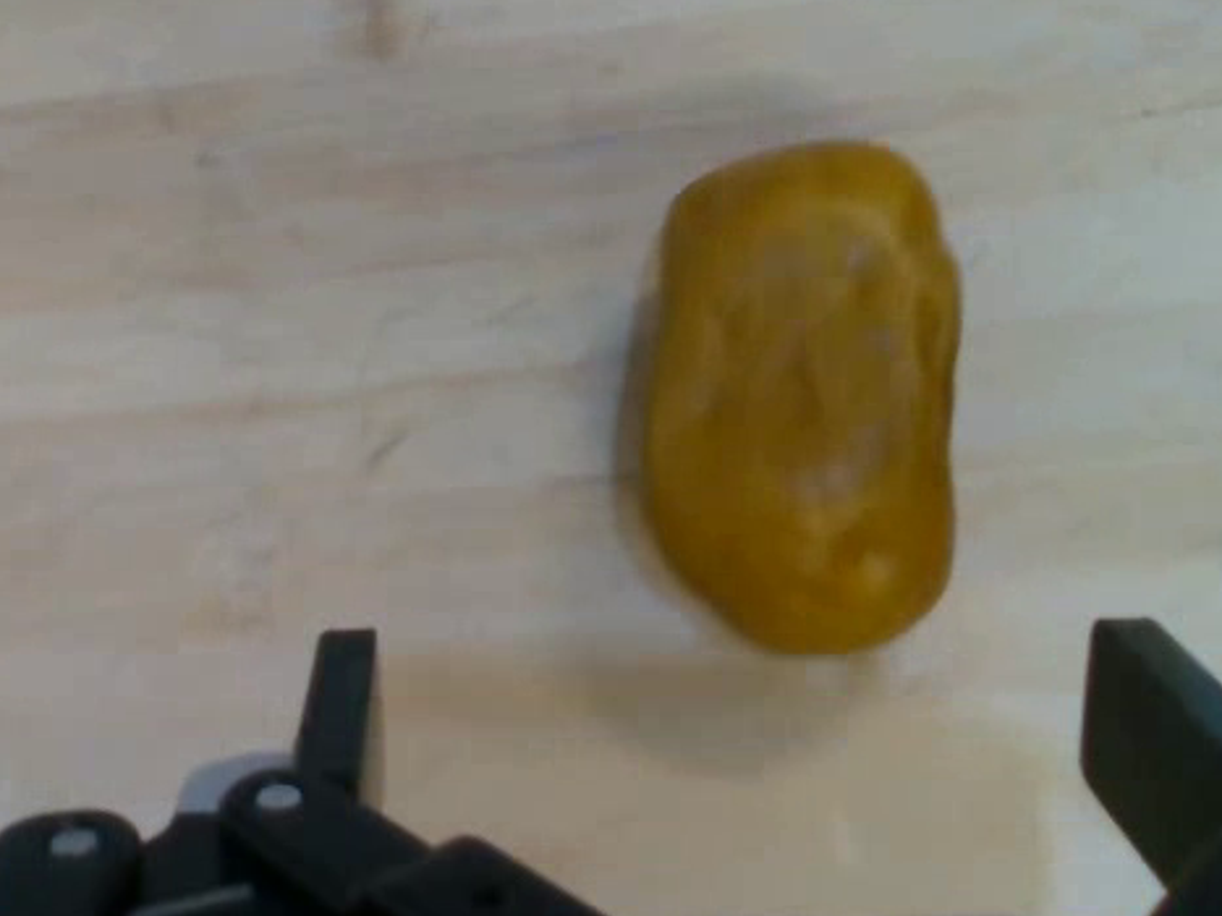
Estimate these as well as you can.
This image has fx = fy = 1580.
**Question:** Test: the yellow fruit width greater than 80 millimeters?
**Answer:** No

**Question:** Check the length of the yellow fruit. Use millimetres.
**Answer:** 94 millimeters

